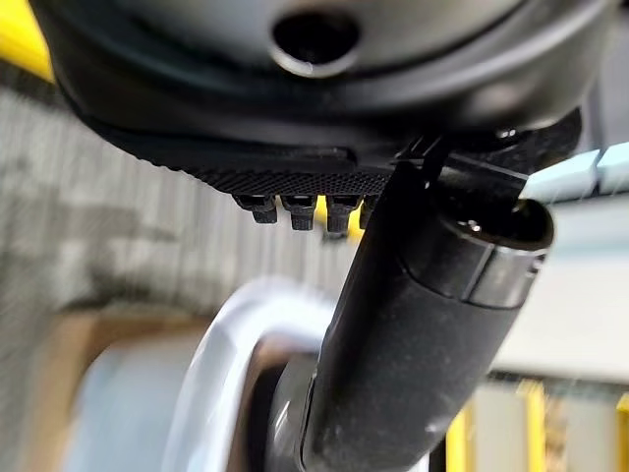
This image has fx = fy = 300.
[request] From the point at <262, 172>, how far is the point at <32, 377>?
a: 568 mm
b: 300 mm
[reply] a
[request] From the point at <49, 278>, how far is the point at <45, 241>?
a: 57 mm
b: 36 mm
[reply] a
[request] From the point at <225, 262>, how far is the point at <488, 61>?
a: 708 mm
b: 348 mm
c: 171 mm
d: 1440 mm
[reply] a
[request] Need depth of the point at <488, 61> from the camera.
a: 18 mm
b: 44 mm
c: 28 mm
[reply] b
